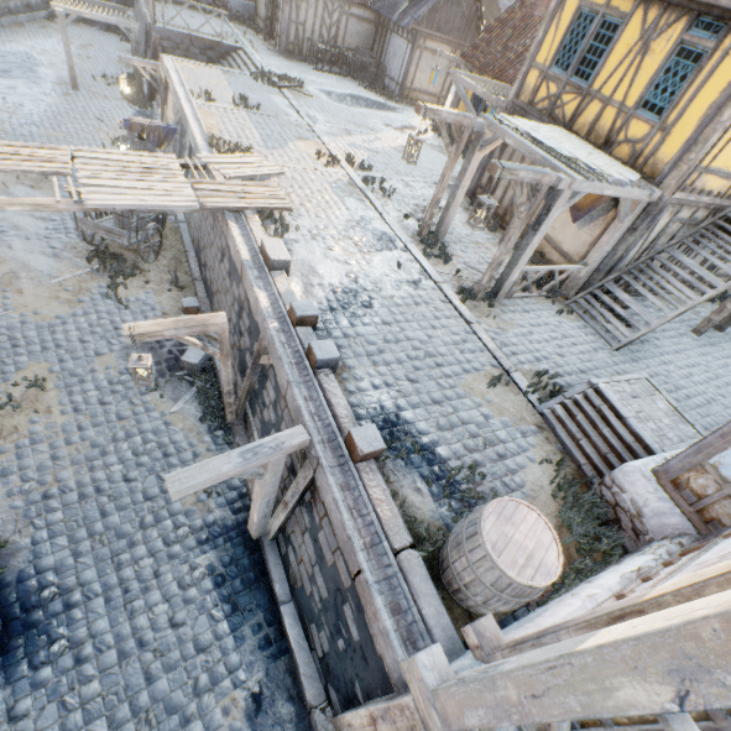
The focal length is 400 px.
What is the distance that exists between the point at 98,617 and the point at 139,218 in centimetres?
941

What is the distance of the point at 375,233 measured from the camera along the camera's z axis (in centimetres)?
1031

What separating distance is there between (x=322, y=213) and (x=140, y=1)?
21257mm

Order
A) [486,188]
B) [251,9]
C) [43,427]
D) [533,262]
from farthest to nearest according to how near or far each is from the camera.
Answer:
[251,9] > [486,188] > [533,262] > [43,427]

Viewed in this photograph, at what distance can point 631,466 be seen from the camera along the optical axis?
5595mm

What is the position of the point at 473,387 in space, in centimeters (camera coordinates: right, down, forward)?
(197, 41, 724)

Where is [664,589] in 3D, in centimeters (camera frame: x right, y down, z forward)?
(161, 120, 210)

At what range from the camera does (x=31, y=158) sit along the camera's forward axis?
783 centimetres

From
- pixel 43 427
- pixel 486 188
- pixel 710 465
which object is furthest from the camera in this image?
pixel 486 188

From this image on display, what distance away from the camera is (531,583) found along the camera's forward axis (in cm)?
380

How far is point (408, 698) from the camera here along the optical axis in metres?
3.37

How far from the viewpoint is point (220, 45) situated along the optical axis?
19.5m

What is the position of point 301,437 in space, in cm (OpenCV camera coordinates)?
(-87, 98, 539)

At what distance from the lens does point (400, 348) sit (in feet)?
24.4

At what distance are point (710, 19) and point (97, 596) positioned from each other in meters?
15.4

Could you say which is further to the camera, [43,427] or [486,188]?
[486,188]

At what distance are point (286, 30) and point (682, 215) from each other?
20981 millimetres

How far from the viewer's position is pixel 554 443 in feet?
22.4

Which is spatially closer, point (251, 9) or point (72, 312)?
point (72, 312)

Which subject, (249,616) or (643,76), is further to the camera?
(643,76)

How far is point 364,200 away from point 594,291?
6.76 m

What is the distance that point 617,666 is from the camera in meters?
1.66

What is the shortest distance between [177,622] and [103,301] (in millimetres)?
8229
